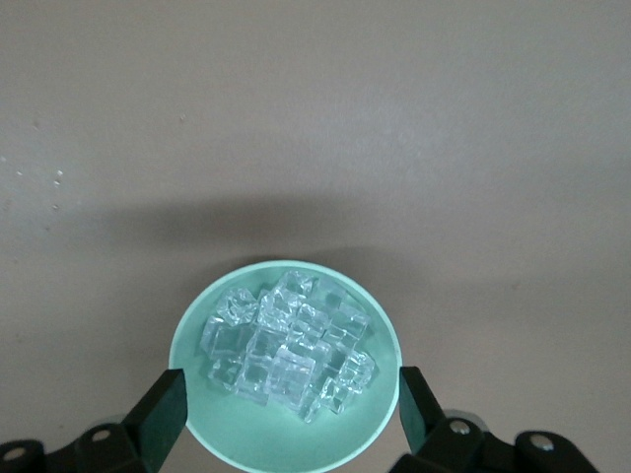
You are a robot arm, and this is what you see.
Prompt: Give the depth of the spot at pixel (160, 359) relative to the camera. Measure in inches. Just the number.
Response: 10.8

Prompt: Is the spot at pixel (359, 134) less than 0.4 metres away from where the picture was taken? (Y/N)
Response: Y

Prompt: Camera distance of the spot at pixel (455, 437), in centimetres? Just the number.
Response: 10.1

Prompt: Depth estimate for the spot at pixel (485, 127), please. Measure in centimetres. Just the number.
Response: 25.3

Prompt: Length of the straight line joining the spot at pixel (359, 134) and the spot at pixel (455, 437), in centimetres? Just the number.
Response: 19.5

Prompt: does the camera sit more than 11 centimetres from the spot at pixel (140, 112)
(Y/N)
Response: Y

